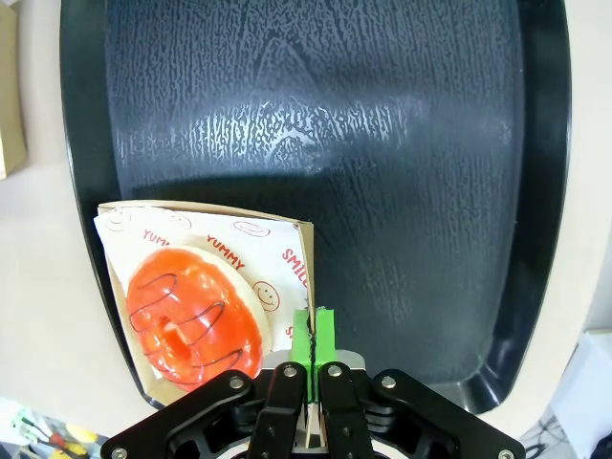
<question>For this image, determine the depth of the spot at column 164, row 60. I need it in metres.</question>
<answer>0.170 m.</answer>
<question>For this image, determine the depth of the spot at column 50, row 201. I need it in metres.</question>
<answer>0.212 m.</answer>
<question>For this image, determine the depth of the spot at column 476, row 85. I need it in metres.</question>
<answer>0.165 m.</answer>
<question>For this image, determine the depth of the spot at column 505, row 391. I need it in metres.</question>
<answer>0.214 m.</answer>
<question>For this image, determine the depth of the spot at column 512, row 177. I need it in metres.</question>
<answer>0.182 m.</answer>
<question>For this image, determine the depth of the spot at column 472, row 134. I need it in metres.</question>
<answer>0.175 m.</answer>
